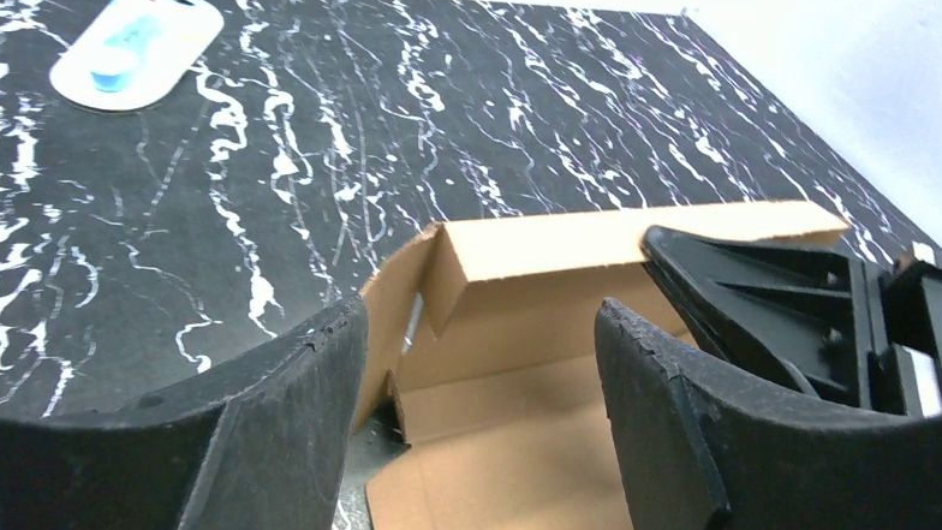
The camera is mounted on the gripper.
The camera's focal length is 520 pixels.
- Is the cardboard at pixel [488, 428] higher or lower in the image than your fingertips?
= lower
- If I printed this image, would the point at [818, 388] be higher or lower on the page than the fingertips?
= lower
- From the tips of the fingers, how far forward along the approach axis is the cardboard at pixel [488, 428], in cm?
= 2.6
